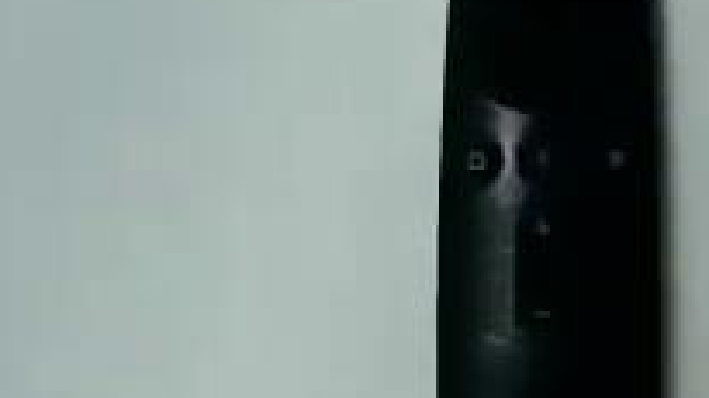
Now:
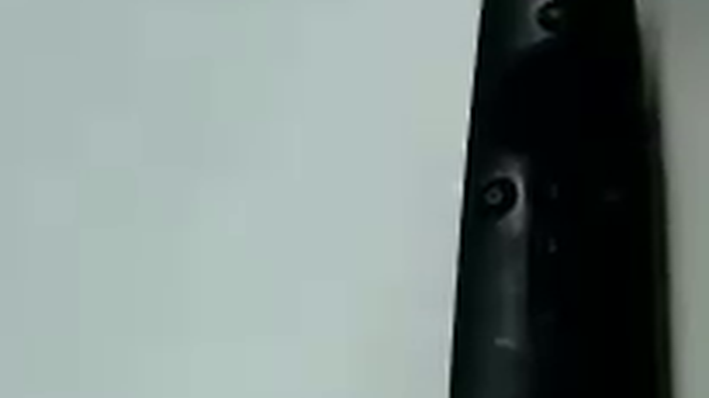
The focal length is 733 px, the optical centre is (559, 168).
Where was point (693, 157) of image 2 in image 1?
out of view
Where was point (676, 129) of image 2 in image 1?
out of view
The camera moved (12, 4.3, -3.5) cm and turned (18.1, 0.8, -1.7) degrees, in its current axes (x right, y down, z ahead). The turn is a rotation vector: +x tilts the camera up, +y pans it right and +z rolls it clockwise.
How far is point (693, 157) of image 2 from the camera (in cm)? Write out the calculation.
In image 1: out of view, so can't triangulate
Estimated depth ≈ 16.3 cm
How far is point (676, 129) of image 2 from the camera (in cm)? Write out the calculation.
In image 1: out of view, so can't triangulate
Estimated depth ≈ 16.7 cm
